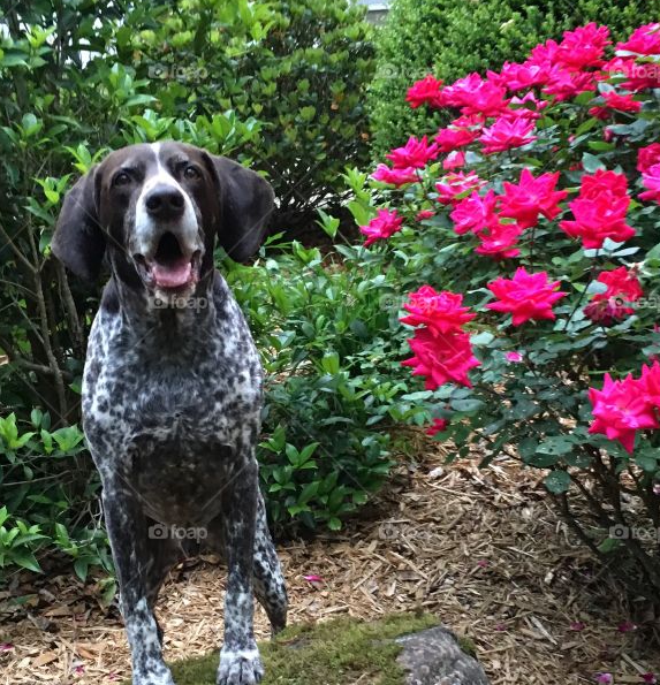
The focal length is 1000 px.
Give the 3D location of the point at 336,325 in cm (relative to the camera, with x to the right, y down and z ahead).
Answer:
(3, -8, 454)

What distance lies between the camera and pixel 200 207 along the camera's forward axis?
2287 mm

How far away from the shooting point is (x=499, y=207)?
289 centimetres

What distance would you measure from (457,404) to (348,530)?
176 centimetres

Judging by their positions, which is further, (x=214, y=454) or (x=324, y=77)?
(x=324, y=77)

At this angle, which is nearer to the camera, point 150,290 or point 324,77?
point 150,290

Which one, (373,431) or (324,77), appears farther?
(324,77)

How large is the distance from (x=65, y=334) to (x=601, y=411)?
2692mm

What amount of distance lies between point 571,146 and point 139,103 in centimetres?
162

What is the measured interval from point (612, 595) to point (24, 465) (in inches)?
90.4

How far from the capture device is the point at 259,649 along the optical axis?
278 centimetres

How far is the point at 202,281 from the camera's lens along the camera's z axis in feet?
7.85

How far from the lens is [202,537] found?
8.77 feet

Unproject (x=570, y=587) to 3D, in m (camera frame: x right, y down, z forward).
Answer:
(0.92, 0.94, 3.84)

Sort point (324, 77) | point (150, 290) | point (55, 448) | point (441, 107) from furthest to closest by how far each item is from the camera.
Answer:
point (324, 77) → point (441, 107) → point (55, 448) → point (150, 290)

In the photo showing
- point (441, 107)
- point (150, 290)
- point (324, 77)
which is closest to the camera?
point (150, 290)

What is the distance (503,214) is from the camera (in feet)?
8.66

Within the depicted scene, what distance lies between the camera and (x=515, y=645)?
140 inches

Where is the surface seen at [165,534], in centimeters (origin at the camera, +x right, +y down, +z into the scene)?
(-43, 50, 268)

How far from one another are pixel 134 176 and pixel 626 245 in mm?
1488

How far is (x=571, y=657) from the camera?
3.50 m

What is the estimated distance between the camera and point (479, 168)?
324 centimetres

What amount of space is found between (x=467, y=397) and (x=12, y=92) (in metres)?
2.18
